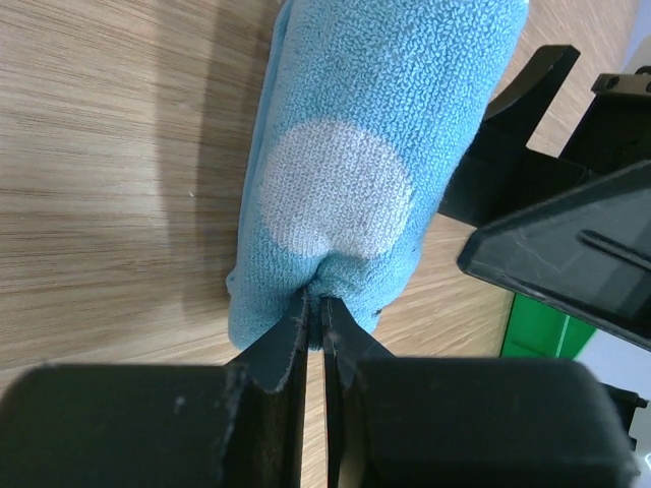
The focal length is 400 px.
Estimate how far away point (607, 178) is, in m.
0.12
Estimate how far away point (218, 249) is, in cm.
15.4
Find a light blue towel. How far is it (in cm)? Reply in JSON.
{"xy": [378, 88], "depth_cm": 10.9}
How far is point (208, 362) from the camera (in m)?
0.16
